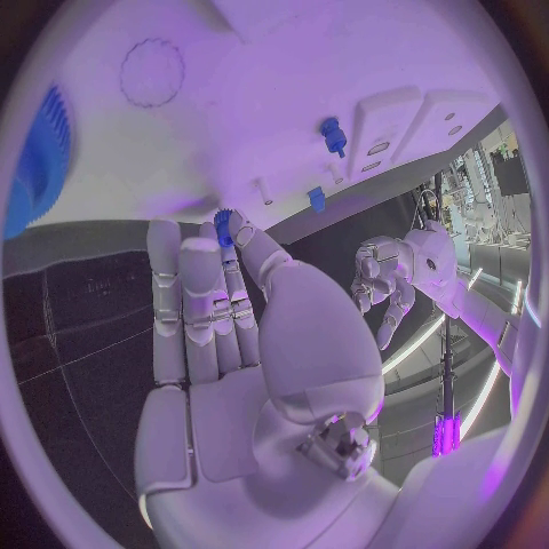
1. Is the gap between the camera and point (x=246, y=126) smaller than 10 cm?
yes
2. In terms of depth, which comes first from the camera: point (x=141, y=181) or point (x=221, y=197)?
point (x=141, y=181)
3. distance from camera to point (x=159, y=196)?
9 cm
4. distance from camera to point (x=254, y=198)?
16 cm
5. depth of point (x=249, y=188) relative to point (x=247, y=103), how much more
8 cm
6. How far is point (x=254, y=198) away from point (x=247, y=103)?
11 cm
